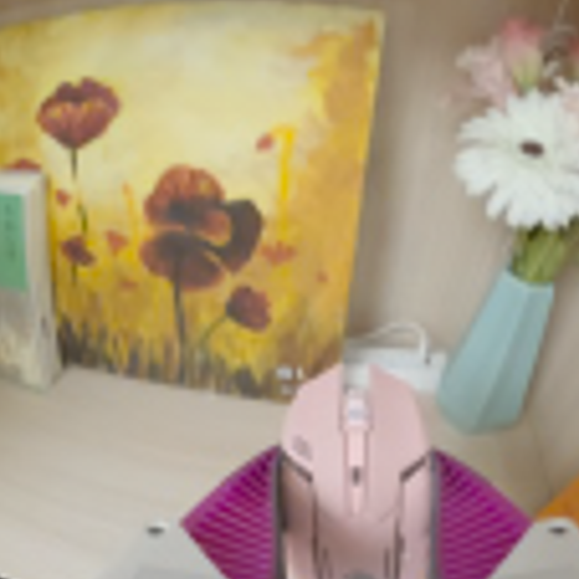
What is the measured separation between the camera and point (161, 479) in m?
0.398

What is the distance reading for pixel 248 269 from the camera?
423mm

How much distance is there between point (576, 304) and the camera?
0.391 m

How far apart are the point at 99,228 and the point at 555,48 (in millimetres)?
468

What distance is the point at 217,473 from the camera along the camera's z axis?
40.9 centimetres

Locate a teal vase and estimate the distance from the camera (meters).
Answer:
(504, 345), 0.371 meters

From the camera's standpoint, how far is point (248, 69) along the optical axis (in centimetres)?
35.2

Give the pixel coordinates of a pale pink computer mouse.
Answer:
[350, 494]

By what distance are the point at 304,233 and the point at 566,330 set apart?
29.1cm

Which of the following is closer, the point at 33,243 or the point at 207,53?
the point at 207,53

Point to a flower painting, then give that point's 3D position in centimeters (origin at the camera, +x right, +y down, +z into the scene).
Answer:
(176,187), at (-10.6, -9.4, 40.1)

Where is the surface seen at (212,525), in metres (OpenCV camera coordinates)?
(-0.021, 0.060, 0.103)

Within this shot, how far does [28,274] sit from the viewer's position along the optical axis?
1.359 ft

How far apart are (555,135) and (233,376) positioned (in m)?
0.383

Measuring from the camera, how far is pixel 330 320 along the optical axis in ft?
1.420

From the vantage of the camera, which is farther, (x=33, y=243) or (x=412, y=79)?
(x=33, y=243)

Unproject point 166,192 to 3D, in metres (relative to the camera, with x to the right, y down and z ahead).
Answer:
(-0.117, -0.090, 0.405)

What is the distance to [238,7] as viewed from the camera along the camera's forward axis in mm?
330

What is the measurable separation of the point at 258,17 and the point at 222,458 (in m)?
0.411

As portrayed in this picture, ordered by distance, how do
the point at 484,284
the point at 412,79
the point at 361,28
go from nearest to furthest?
the point at 361,28, the point at 412,79, the point at 484,284
